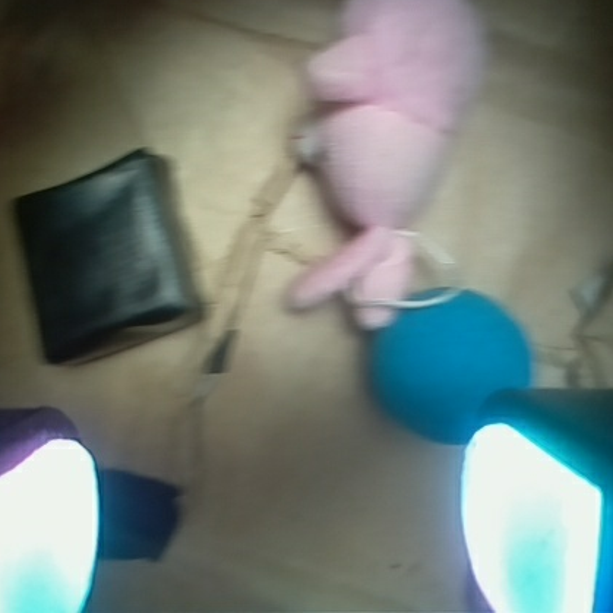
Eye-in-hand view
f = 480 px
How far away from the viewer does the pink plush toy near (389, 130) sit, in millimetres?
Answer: It's roughly 116 mm from the lens.
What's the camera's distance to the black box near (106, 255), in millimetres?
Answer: Depth: 127 mm.
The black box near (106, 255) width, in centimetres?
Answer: About 4.4 cm, judging by the image.
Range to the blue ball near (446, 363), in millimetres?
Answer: The depth is 117 mm.
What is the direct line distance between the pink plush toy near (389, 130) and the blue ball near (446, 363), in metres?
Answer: The distance is about 0.058 m.
